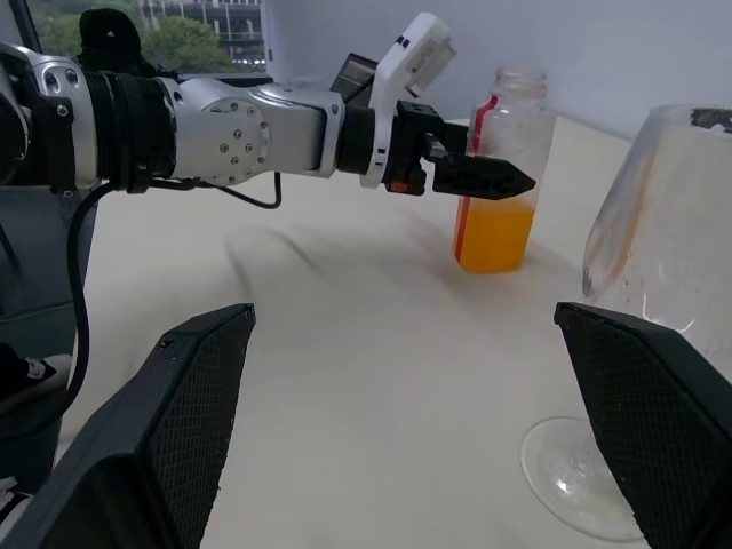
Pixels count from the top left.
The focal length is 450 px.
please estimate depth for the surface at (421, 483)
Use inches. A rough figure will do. 9
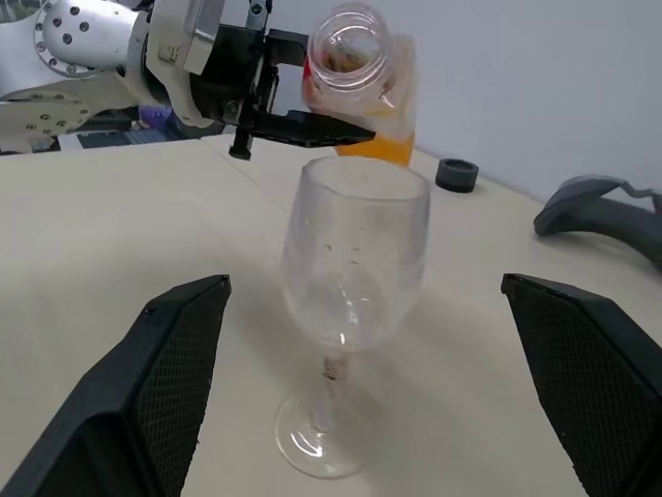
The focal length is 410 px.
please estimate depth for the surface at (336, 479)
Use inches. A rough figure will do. 9
